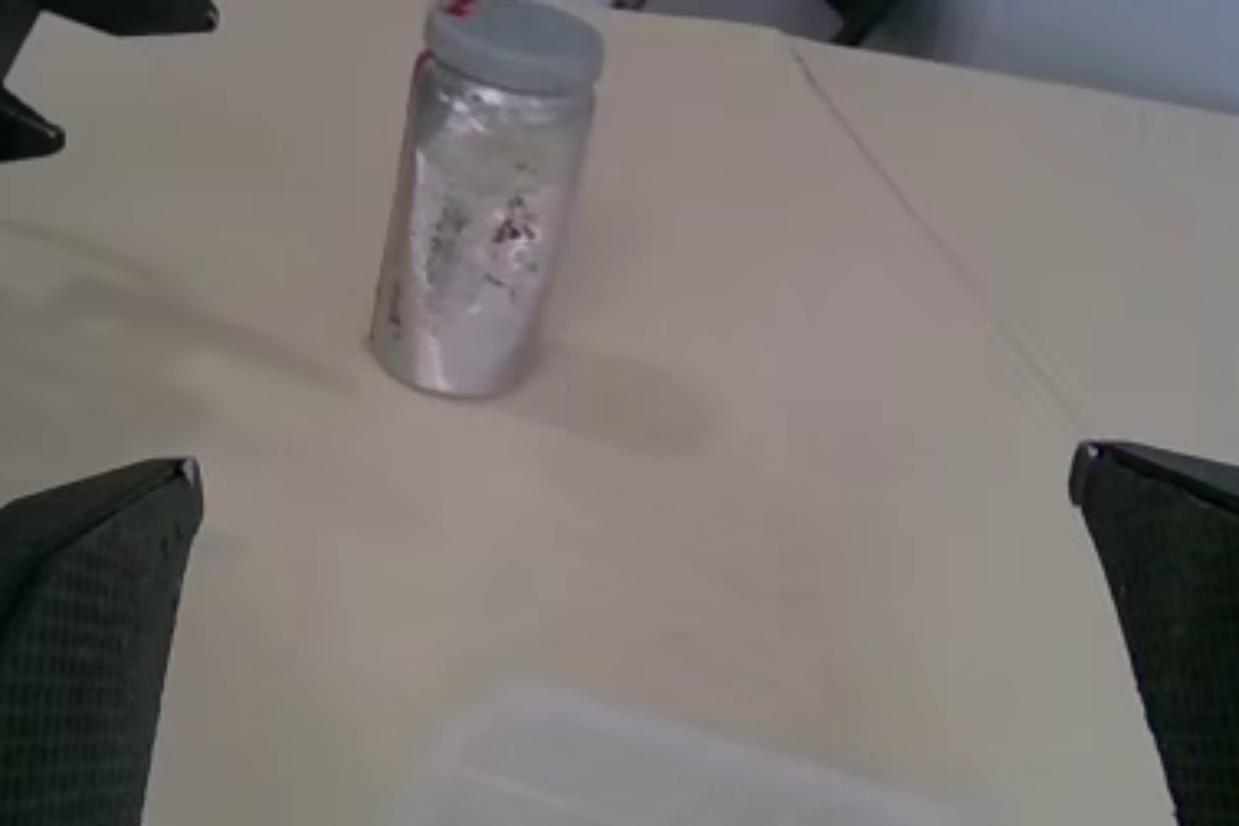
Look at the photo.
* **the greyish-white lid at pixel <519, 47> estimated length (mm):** 47
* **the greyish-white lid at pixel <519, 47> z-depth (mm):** 335
